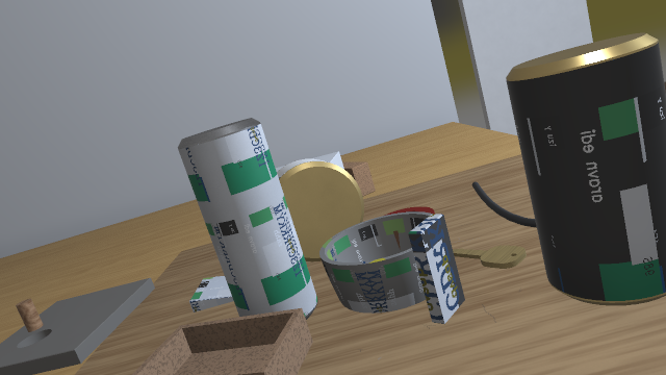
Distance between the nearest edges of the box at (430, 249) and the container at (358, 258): 0.4 inches
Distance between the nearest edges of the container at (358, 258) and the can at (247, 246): 0.4 inches
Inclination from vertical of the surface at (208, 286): 80°
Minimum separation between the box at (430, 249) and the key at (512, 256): 1.6 inches
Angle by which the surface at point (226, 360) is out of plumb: 90°
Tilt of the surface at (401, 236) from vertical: 7°
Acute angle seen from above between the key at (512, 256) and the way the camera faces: 39°
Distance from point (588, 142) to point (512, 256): 4.5 inches
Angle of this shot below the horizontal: 12°
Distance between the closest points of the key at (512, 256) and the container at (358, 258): 0.4 inches
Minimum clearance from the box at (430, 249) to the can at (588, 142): 1.8 inches
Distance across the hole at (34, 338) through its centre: 1.0 inches
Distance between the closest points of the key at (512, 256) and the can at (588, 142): 0.9 inches
